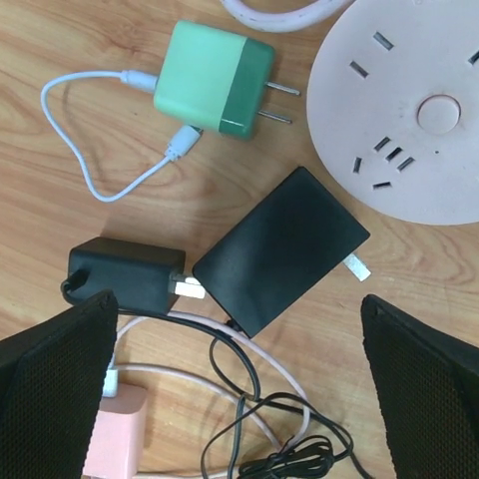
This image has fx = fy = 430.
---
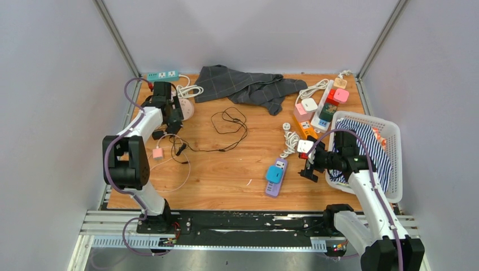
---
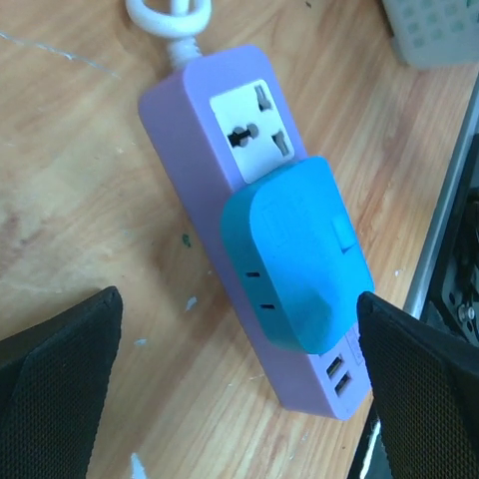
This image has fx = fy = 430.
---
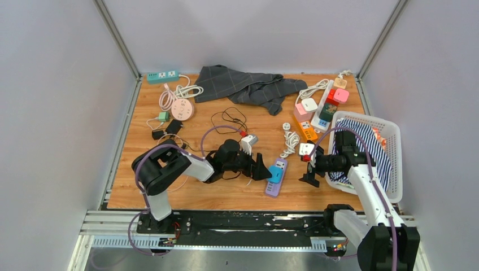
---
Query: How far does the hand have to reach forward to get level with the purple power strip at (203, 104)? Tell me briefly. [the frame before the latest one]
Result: Approx. 0.052 m.
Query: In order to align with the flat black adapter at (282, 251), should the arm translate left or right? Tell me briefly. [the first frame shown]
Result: Going by the photo, right.
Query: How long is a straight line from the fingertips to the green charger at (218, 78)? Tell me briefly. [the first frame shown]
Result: roughly 0.093 m
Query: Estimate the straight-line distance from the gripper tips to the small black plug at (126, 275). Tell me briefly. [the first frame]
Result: 0.070 m from the fingertips.
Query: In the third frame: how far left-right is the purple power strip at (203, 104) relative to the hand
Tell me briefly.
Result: About 0.013 m left.
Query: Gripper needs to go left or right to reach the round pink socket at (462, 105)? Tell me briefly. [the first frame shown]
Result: Going by the photo, right.
